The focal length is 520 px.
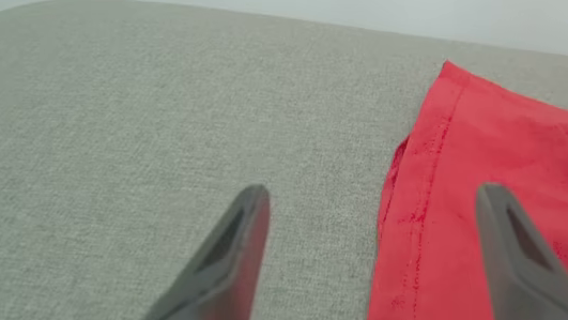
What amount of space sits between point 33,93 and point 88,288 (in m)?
0.16

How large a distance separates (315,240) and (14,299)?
0.12 m

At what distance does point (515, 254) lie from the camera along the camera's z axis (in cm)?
8.1

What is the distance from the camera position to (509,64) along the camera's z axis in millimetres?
387

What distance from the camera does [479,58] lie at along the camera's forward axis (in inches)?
15.60

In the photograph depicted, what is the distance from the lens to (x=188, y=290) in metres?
0.08

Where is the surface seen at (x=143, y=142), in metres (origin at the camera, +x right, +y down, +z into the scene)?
(-0.070, -0.008, 0.281)

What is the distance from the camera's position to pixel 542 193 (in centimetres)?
23.0

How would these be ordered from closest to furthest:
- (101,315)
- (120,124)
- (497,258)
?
(497,258), (101,315), (120,124)

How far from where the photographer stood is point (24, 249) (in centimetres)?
22.5

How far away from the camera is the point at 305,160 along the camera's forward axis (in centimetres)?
26.7

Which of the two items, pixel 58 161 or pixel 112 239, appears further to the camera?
pixel 58 161

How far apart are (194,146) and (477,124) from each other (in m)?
0.15

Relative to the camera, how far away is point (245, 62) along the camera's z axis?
14.37 inches

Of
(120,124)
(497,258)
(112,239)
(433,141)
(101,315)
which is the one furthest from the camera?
(120,124)

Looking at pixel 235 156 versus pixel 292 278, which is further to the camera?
pixel 235 156

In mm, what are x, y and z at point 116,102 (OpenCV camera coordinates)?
(-94, -32, 317)

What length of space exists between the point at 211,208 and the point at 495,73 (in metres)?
0.24

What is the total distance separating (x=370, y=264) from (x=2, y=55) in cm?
29.9

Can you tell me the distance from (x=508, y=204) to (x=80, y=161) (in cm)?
22.7

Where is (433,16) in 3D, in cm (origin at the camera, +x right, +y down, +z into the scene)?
(16.9, -16.1, 57.5)

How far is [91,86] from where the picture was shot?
333mm

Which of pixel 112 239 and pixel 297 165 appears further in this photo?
pixel 297 165
